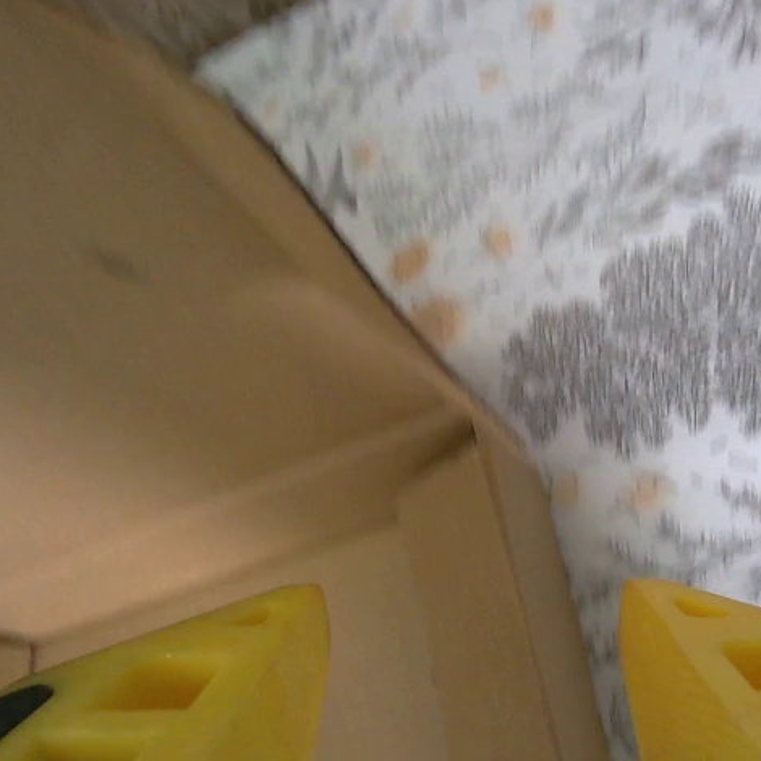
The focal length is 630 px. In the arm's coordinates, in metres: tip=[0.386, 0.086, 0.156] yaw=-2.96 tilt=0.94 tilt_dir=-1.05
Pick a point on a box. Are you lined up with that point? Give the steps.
Box: pixel (196, 420)
Spot straight below the gripper: (646, 635)
Error right in the picture: about -0.101 m
Error up in the picture: about 0.057 m
Picture right, in the arm's axes = (cos(yaw), sin(yaw)) = (cos(-2.96), sin(-2.96)) = (-0.984, -0.181)
Picture up, in the arm's axes = (-sin(yaw), cos(yaw)) = (0.181, -0.984)
Move = error right * picture right + error up * picture up = -0.101 * (-0.984, -0.181) + 0.057 * (0.181, -0.984) = (0.110, -0.038) m
New position = tip + move = (0.386, 0.086) + (0.110, -0.038) = (0.496, 0.048) m
Length of the move = sqrt(0.110^2 + (-0.038)^2) = 0.116 m
Lined up (within 0.02 m)? 0.116 >= 0.02, so no
